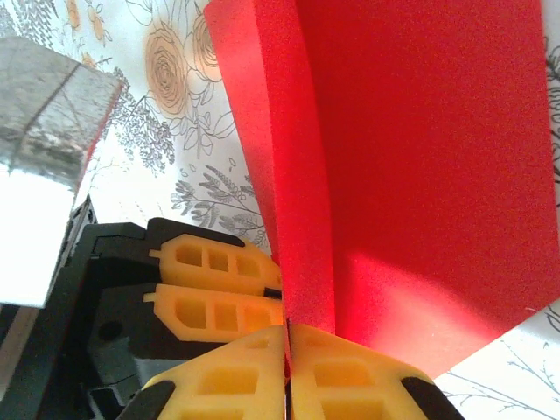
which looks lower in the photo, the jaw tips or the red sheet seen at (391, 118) the jaw tips
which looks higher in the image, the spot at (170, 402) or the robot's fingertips the robot's fingertips
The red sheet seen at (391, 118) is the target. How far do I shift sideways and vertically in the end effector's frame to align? 2.7 cm right / 5.6 cm up
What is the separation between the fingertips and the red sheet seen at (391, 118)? 6.5 cm
